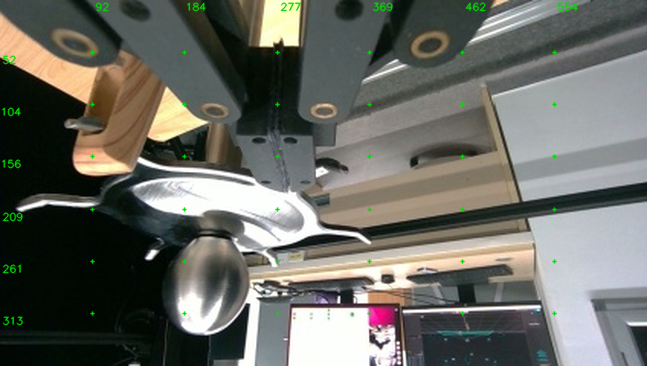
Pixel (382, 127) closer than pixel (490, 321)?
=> No.
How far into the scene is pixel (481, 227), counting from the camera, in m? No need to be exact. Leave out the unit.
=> 1.2
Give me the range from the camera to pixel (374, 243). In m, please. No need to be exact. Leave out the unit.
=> 1.4
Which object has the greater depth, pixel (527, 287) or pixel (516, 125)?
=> pixel (527, 287)
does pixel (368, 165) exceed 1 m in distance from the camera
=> Yes.
